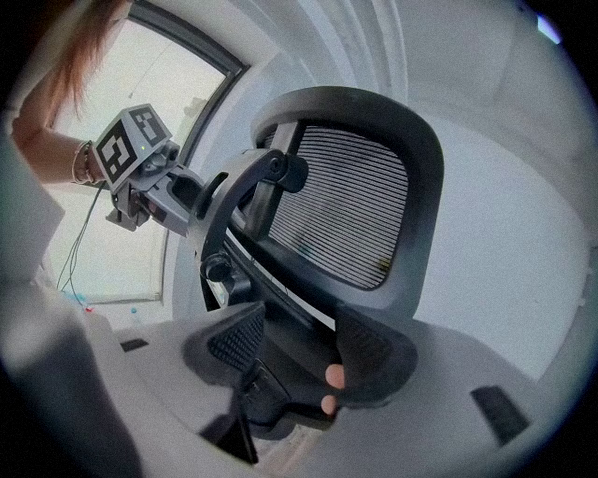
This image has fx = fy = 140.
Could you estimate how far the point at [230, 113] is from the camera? 41.9 centimetres.
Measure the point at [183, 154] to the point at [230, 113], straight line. 34.0 centimetres.
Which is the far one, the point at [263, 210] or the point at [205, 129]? The point at [205, 129].
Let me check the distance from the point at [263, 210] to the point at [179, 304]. 85.2 centimetres.
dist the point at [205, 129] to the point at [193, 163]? 20.1 centimetres.
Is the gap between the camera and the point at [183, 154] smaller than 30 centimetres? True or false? False.
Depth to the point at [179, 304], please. 57.2 centimetres.
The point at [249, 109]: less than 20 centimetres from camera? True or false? False.
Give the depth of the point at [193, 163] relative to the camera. 51.7 centimetres.
